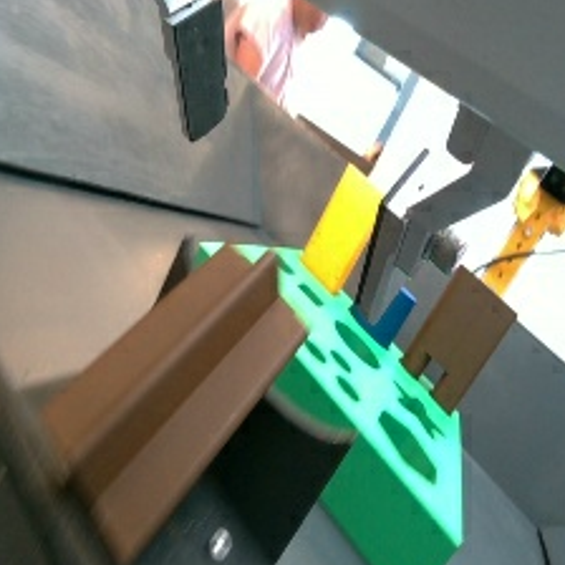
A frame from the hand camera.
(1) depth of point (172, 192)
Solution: Approx. 46.1 cm.
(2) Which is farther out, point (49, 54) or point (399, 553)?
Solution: Point (49, 54).
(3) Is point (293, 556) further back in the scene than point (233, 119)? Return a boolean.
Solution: False
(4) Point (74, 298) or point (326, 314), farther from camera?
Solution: Point (326, 314).
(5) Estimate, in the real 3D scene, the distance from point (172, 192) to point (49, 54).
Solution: Approx. 16.7 cm.
